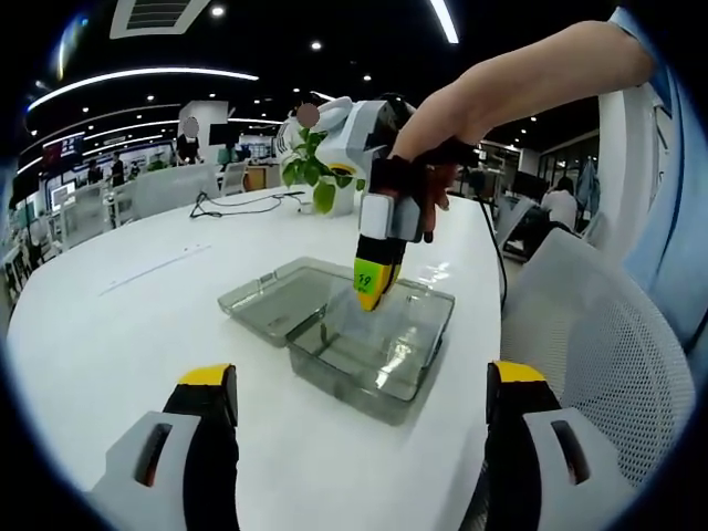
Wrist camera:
Question: So how far away from us is the spot at 507,315 in this picture?
(a) 10.2cm (b) 18.2cm (c) 32.3cm
Answer: (c)

Question: So how far away from us is the spot at 304,353 in this picture?
(a) 17.8cm (b) 77.5cm (c) 37.2cm
Answer: (a)

Question: So how far away from us is the spot at 436,288 in this picture?
(a) 38.7cm (b) 93.9cm (c) 60.3cm
Answer: (a)

Question: So how far away from us is the spot at 297,202 in this picture?
(a) 92.0cm (b) 50.7cm
Answer: (a)

